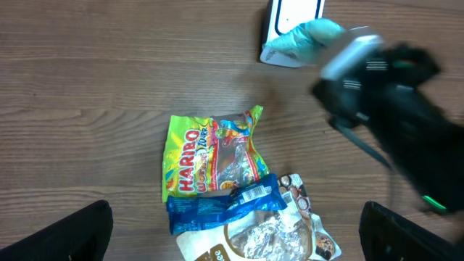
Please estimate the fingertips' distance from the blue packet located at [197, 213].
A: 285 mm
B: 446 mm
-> A: 285 mm
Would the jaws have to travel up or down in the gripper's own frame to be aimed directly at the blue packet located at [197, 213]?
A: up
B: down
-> B: down
